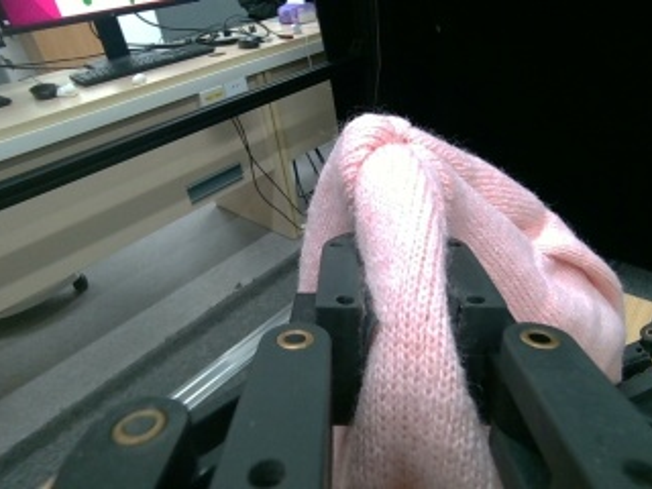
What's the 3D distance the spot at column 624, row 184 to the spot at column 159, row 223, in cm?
approx 131.5 centimeters
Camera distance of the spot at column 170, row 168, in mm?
Roughly 1340 millimeters from the viewpoint.
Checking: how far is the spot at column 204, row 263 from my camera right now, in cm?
Around 172.0 centimeters.
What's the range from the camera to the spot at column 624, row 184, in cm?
Roughly 110.9 centimeters.
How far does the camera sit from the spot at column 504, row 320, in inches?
The spot at column 504, row 320 sits about 3.1 inches away.
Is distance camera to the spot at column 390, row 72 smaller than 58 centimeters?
No
